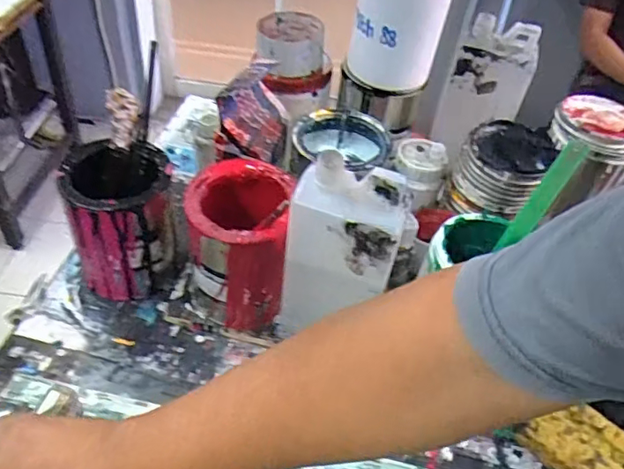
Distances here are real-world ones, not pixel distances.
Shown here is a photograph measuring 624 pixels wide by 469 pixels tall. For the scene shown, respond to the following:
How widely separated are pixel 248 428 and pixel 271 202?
296 mm

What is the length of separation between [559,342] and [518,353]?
22 mm

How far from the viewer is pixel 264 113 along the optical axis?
61.3cm

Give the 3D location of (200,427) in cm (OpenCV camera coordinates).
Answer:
(-6.6, 11.5, 32.5)

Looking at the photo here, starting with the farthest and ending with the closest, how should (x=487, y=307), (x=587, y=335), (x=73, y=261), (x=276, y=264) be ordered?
(x=73, y=261) → (x=276, y=264) → (x=487, y=307) → (x=587, y=335)

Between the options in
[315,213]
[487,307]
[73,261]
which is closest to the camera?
[487,307]

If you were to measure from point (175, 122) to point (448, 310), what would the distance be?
686mm

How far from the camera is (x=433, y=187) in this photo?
0.656 m

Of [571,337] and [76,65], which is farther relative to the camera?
[76,65]

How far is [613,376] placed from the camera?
233mm

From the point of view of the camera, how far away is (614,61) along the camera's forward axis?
158.4 cm

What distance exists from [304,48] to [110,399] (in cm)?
43.1

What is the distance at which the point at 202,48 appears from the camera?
224.9 centimetres

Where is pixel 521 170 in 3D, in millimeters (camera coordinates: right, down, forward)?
(231, -71, 603)

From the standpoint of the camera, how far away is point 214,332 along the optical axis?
0.586 metres

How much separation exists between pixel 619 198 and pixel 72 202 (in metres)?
0.455

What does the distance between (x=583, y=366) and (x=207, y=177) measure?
1.269 ft

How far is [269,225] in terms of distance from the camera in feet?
1.591

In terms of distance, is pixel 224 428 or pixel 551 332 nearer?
pixel 551 332

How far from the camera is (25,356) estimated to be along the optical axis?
0.552m

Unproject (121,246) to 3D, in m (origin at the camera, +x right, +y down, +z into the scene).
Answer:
(-0.192, 0.012, 0.549)

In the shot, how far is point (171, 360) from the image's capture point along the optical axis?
566mm

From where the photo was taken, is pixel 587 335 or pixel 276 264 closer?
pixel 587 335
